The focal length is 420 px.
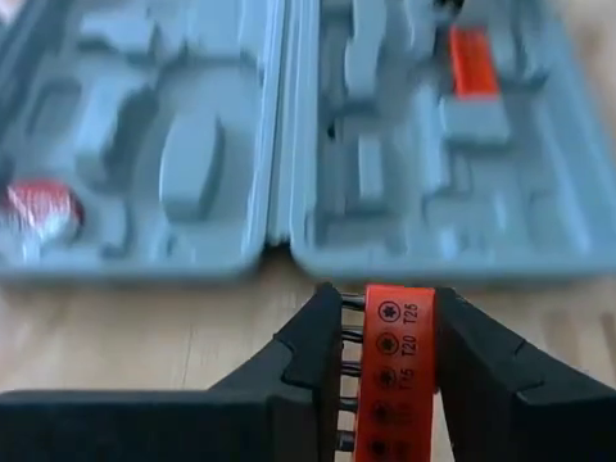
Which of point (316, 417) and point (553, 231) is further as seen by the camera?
point (553, 231)

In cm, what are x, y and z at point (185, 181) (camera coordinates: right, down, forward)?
(-5.0, -2.0, 17.5)

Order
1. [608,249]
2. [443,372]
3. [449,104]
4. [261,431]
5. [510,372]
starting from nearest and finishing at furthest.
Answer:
[261,431] → [510,372] → [443,372] → [608,249] → [449,104]

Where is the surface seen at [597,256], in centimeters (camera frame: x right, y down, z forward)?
(10.5, 0.9, 14.1)

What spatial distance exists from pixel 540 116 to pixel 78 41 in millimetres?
238

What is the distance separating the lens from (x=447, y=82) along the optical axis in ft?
0.66

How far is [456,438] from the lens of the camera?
79mm

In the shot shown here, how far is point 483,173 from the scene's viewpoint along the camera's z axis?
17.6 centimetres

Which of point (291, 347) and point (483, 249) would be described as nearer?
point (291, 347)

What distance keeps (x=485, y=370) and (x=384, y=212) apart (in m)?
0.11

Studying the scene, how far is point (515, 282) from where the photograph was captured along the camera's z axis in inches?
6.19

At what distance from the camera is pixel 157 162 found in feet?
0.62

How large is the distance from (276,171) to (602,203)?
131 mm

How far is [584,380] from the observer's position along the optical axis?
0.188ft

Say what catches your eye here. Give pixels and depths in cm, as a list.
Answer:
- orange bit holder (393, 366): 9.6 cm

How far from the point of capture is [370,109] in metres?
0.20

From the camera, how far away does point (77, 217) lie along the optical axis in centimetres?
17.5

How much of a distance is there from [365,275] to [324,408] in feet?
0.27
